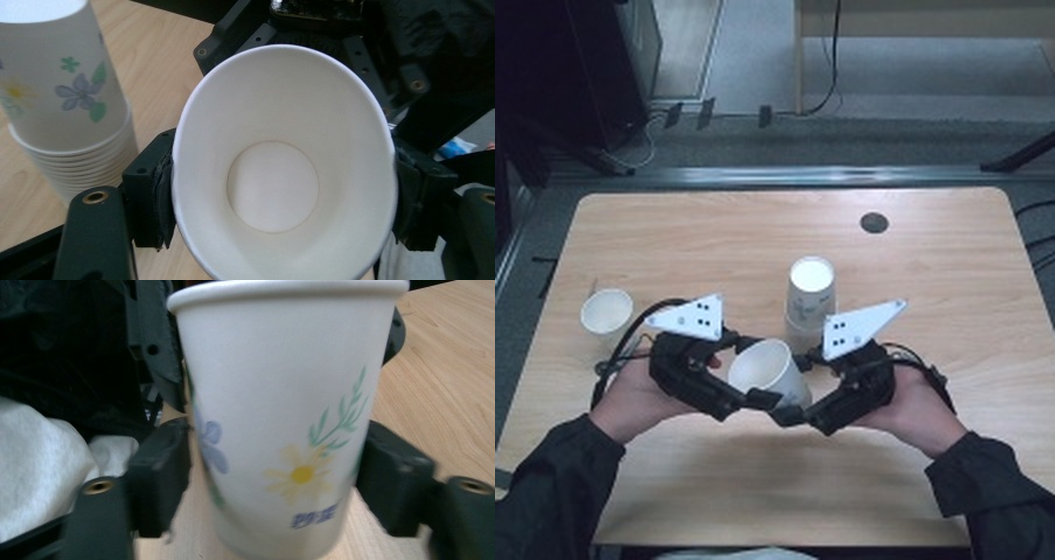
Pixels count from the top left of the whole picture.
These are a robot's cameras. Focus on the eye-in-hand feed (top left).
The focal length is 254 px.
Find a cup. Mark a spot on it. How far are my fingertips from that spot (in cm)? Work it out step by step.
Where the fingertips would meet: at (269, 157), depth ≈ 11.4 cm
Cup: at (280, 169), depth ≈ 13.2 cm
Ahead = object depth - fingertip depth = 13.2 - 11.4 = 1.8 cm
Right of the fingertips ≈ 0.8 cm
Down from the fingertips ≈ 0.8 cm
Total distance = sqrt(ahead^2 + right^2 + down^2) = sqrt(1.8^2 + 0.8^2 + 0.8^2) = 2.1 cm
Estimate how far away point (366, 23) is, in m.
0.133
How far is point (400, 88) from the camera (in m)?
0.126
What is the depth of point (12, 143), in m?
0.254
